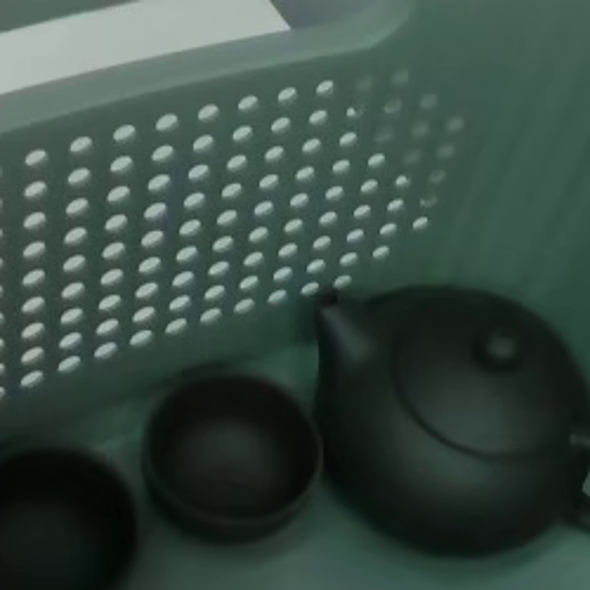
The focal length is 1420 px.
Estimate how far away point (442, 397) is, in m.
0.39
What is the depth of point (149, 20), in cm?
49.2
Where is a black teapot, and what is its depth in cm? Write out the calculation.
Pixel: (454, 414)
Edge pixels: (481, 292), (502, 549)
Size in the image = sqrt((502 - 481)**2 + (549 - 292)**2) = 258 px
Physical size ~ 7.4 cm
Depth = focal length * physical size / size in the image = 1420 * 7.4 / 258 = 40.7 cm
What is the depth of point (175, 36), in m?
0.49
